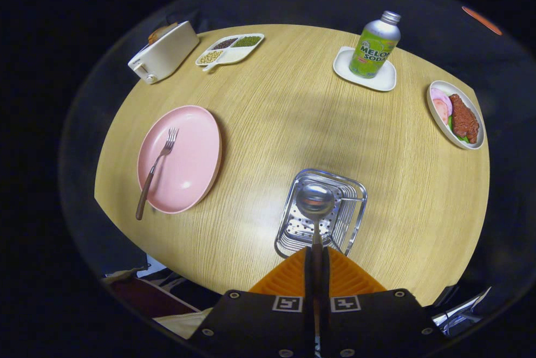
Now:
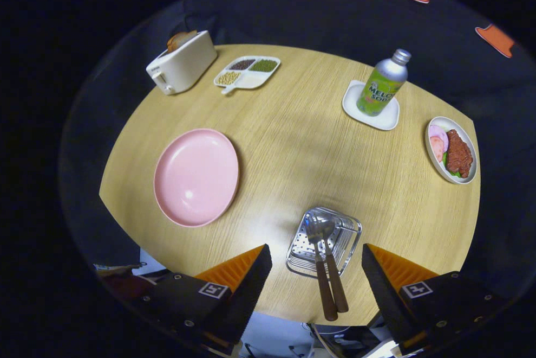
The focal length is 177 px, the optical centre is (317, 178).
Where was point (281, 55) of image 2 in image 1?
[265, 31]
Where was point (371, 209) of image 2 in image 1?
[376, 176]
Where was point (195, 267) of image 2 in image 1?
[187, 258]
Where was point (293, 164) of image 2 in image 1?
[281, 131]
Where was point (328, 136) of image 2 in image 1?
[320, 99]
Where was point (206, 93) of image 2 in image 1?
[187, 75]
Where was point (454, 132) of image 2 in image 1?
[456, 96]
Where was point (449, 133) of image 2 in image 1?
[451, 97]
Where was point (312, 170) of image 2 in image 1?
[304, 135]
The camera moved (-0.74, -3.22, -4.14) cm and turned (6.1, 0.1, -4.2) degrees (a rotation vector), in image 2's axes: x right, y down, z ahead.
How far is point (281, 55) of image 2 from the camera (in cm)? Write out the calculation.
Same point in image 1: (265, 31)
Lens distortion: too large to triangulate
Depth by eye ≈ 39.1 cm
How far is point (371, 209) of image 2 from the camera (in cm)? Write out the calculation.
Same point in image 1: (376, 176)
Lens distortion: too large to triangulate
Depth by eye ≈ 30.9 cm
